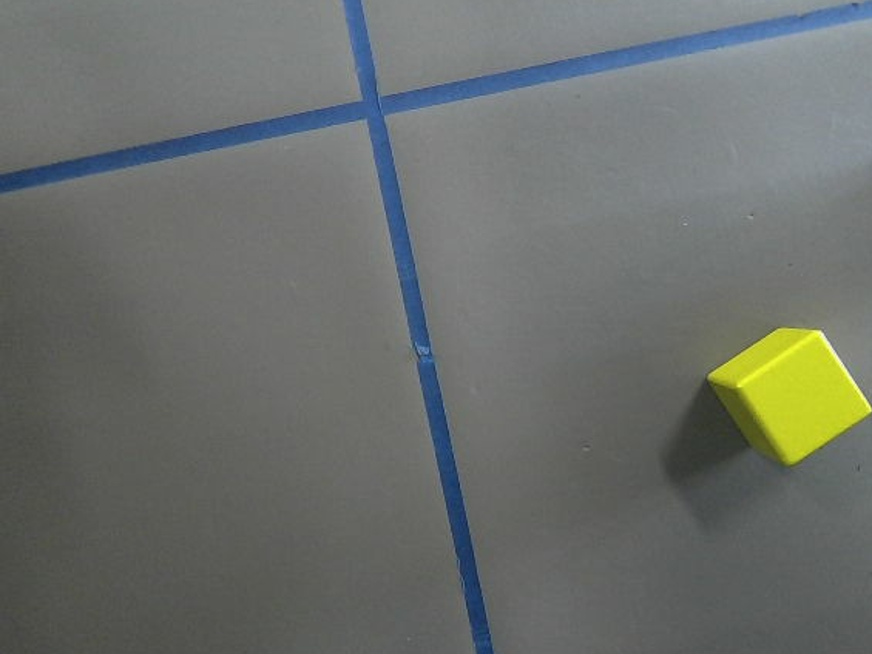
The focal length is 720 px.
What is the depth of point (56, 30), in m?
0.379
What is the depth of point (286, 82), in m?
0.382
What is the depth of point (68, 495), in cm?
39.0
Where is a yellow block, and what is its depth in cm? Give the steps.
Position in the image: (787, 391)
Endpoints: (756, 342), (823, 444)
Apparent size = sqrt((823 - 756)**2 + (444 - 342)**2) = 122 px
Physical size ~ 6.2 cm
Depth = focal length * physical size / apparent size = 720 * 6.2 / 122 = 36.6 cm
